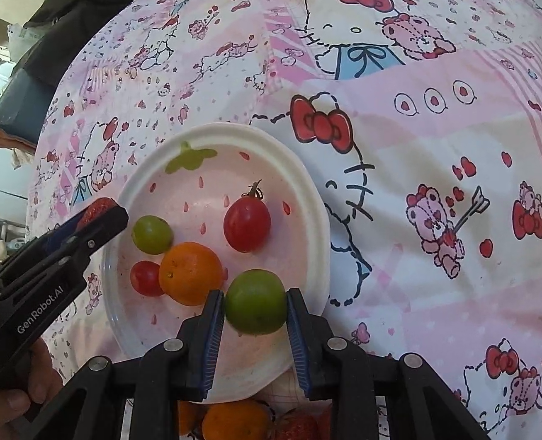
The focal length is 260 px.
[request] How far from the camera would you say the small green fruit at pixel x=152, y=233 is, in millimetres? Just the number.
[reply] 182
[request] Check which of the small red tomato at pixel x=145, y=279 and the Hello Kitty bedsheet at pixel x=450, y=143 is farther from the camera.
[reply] small red tomato
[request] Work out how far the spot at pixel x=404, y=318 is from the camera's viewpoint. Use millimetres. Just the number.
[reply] 111
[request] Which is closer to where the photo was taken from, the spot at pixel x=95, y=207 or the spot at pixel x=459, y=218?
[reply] spot at pixel x=459, y=218
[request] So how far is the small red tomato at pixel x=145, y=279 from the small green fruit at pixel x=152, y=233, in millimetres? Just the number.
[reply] 36
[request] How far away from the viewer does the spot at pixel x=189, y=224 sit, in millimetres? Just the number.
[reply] 196
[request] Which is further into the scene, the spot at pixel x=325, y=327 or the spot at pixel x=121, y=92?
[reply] spot at pixel x=121, y=92
